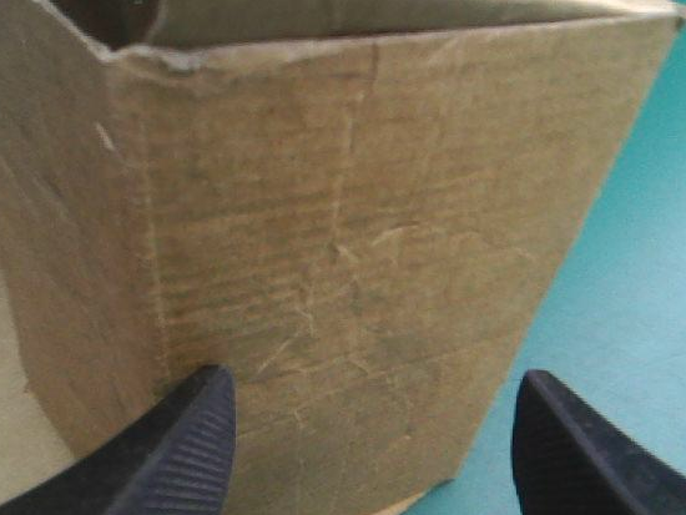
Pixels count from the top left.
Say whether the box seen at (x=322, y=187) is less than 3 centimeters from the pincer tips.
nope
